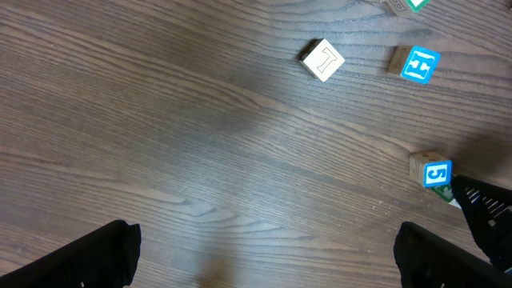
> Quick check: is the hand left or right of the bright blue printed cube seen at (414, 60) in the frame?
A) left B) right
A
> In image terms, is the needed movement of the white cube seen at (322, 60) to the left or to the right to align it with the gripper?
A) left B) right
A
> Does a 100 mm forward stroke of the gripper leave the fingertips short of the white cube seen at (322, 60)?
A) Yes B) No
A
